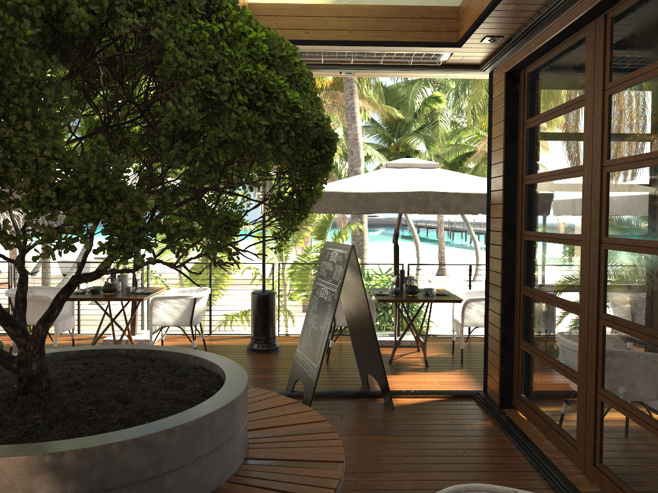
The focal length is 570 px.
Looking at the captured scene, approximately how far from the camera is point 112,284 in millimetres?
6312

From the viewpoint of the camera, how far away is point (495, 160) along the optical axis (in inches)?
195

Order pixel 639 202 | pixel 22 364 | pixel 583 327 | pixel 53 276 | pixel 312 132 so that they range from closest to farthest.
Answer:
pixel 312 132, pixel 22 364, pixel 639 202, pixel 583 327, pixel 53 276

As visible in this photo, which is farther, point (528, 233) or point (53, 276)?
point (53, 276)

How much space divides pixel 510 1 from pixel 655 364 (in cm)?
227

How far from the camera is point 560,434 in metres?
3.95

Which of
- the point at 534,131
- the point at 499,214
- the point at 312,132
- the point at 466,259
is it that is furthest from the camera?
the point at 466,259

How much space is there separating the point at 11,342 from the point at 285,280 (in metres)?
7.99

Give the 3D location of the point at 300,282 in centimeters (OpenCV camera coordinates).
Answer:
(-67, 109, 1340)

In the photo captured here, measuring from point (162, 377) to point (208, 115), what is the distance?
1.57 m

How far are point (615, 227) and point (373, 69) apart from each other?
2.61m

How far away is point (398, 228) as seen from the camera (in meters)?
7.31

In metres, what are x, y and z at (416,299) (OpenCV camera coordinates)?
(0.94, 0.68, 6.07)

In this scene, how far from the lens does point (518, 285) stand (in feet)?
15.5

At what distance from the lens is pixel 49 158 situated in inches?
54.6

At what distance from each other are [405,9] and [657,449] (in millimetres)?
3422

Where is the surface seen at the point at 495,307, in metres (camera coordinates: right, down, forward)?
(1.44, 0.62, 4.95)

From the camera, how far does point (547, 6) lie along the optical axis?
356 centimetres

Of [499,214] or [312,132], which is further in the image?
[499,214]

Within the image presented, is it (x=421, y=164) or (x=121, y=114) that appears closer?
(x=121, y=114)

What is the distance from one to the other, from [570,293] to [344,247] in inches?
72.0

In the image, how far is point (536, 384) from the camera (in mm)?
4398

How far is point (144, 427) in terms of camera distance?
2109 mm
